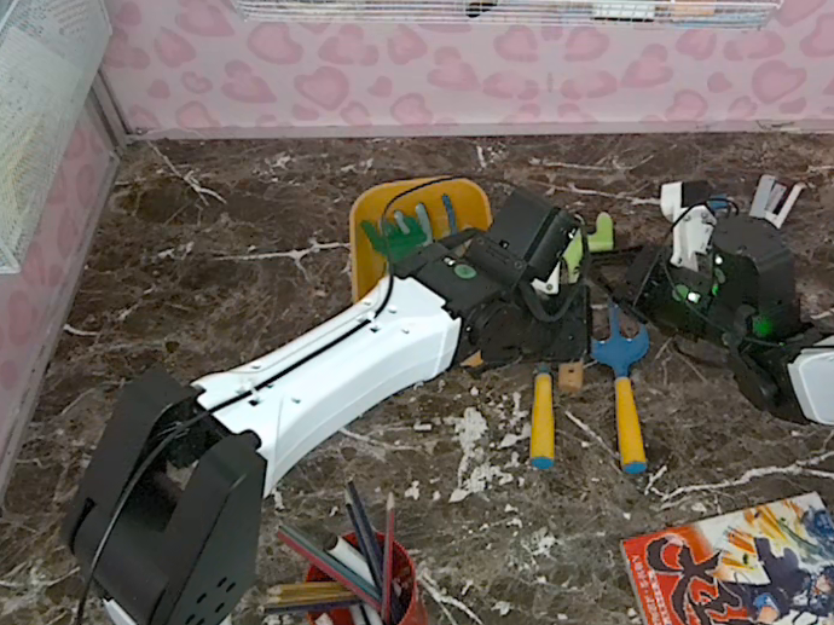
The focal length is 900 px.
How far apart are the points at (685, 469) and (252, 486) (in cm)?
57.5
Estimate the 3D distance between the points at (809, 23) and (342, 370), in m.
0.845
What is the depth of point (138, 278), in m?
1.092
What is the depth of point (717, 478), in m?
0.922
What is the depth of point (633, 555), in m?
0.855
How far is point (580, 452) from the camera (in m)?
0.940
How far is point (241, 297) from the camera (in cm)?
107.0
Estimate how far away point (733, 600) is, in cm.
82.8
